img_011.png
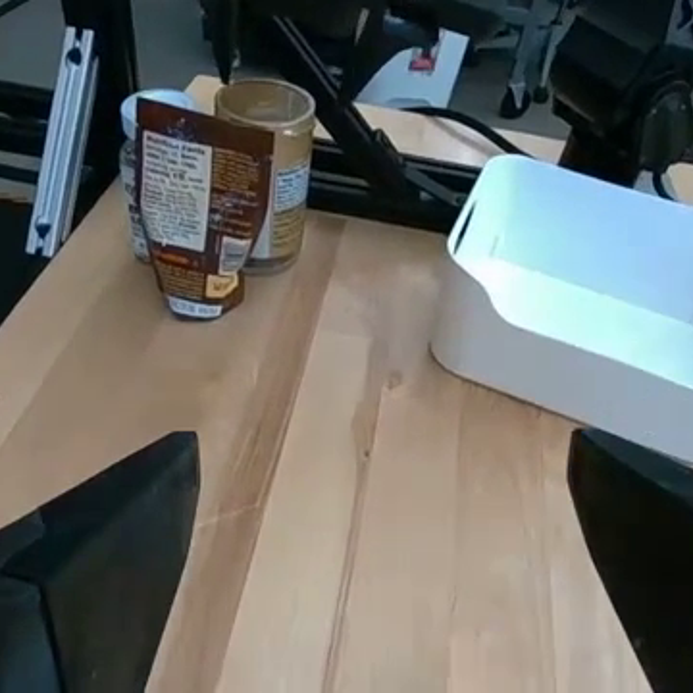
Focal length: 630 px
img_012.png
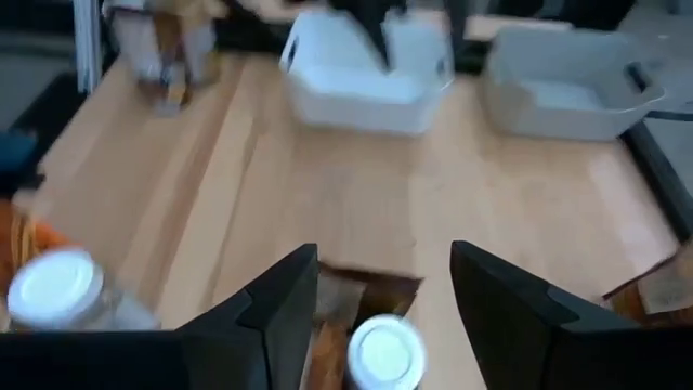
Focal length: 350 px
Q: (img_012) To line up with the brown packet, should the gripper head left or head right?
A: right
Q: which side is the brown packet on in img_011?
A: left
